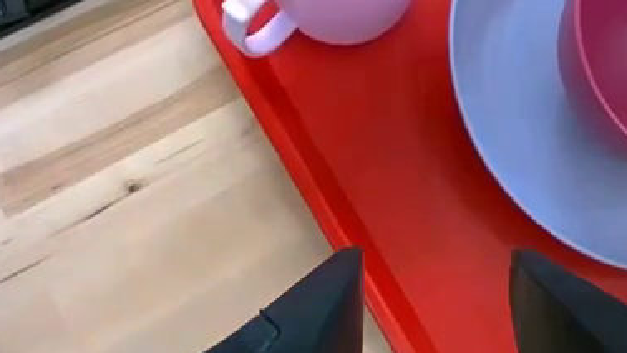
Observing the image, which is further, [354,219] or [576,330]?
[354,219]

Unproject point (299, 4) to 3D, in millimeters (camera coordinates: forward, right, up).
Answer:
(263, -6, 83)

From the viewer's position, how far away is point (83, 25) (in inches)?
12.95

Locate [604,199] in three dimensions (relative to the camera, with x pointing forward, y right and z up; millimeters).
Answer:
(297, 173, -14)

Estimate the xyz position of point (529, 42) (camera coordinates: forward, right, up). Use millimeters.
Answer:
(312, 132, 82)

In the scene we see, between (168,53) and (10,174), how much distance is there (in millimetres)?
107

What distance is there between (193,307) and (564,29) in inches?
9.55

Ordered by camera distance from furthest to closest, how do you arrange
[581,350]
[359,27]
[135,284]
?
[135,284] → [359,27] → [581,350]

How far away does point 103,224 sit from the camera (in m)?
0.314

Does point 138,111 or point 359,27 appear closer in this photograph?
point 359,27

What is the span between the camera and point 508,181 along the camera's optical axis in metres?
0.281

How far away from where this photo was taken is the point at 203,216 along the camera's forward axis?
1.025 feet

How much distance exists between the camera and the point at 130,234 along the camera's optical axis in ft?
1.027

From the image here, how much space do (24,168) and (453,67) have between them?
24.1cm

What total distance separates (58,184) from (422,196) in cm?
20.2

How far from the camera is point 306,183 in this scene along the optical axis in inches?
11.38

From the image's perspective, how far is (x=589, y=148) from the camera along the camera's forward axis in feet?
0.989

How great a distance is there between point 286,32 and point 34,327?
0.207m

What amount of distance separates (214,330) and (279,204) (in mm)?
77

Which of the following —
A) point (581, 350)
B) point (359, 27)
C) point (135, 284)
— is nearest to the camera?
point (581, 350)

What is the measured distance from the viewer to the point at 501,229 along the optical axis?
30.2cm

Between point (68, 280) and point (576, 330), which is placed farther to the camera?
point (68, 280)

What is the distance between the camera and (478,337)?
0.966 feet
